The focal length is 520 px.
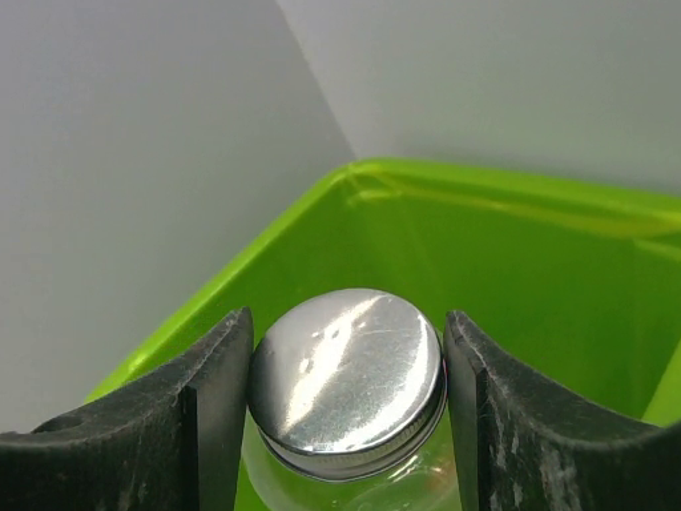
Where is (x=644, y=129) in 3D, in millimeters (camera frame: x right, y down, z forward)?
(156, -65, 257)

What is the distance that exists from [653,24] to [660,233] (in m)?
0.102

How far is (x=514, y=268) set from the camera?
362 mm

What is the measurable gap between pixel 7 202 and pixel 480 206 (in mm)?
314

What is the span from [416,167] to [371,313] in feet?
0.866

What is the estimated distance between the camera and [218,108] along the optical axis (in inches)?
16.57

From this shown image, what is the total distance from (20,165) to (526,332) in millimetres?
376

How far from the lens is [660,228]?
254 mm

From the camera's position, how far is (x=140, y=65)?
380 millimetres

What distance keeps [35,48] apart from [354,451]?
34.7cm

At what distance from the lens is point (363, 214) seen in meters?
0.436

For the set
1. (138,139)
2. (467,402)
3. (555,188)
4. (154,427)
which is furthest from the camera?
(138,139)

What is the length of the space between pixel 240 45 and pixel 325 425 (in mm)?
368

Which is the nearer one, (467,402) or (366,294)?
(467,402)

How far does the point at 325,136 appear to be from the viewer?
1.582 feet

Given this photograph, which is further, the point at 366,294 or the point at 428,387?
the point at 366,294

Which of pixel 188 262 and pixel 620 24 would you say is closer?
pixel 620 24

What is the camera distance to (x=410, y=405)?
4.70 inches

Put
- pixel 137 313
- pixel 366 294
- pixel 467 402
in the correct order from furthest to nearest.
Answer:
pixel 137 313
pixel 366 294
pixel 467 402

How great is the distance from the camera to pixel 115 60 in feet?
1.210

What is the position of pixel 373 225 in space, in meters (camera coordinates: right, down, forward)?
(0.028, -0.025, 0.440)

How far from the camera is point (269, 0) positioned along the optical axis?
42.0cm

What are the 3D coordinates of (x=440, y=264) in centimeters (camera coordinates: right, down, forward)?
(8.3, 0.7, 42.5)
